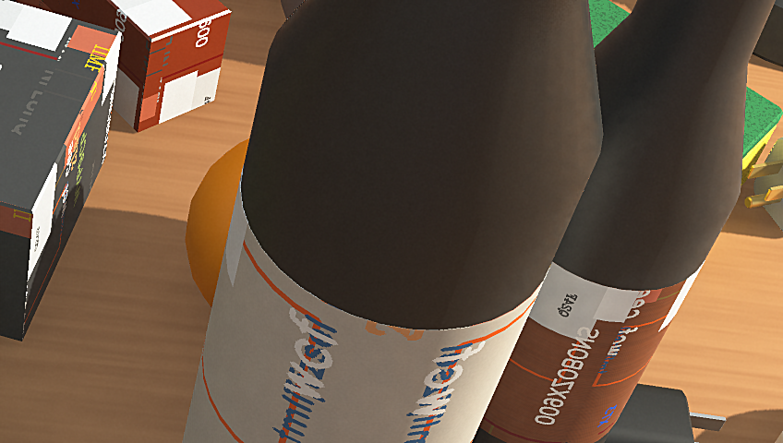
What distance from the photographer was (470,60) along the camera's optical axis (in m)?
0.30

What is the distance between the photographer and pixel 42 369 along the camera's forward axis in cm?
48.8

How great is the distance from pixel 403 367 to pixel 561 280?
82 millimetres

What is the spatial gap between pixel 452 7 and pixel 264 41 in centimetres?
34.2

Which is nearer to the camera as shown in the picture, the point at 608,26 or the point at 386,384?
the point at 386,384

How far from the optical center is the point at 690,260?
1.337ft

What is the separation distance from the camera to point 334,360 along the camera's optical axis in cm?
34.4

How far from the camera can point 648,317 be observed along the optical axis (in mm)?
420

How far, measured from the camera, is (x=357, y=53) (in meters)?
0.30

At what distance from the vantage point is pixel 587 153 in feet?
1.06

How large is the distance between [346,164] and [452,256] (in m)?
0.03

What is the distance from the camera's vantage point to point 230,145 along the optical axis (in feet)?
1.90

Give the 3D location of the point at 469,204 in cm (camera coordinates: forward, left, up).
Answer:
(30.8, -1.6, 0.3)

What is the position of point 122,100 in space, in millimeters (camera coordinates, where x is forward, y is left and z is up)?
(571, 101, 45)

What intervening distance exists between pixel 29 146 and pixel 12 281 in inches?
1.67

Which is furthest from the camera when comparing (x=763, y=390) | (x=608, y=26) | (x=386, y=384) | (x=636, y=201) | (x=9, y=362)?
(x=608, y=26)

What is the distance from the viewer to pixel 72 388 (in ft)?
1.59

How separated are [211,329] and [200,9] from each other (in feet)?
0.68

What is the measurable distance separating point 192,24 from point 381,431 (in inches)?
9.35

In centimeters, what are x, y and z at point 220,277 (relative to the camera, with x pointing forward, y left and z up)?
(37.4, 4.2, -1.4)

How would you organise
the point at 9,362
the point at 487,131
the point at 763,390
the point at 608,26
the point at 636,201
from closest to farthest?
1. the point at 487,131
2. the point at 636,201
3. the point at 9,362
4. the point at 763,390
5. the point at 608,26

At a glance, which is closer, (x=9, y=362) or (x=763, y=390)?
(x=9, y=362)

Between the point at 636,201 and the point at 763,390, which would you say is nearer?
the point at 636,201
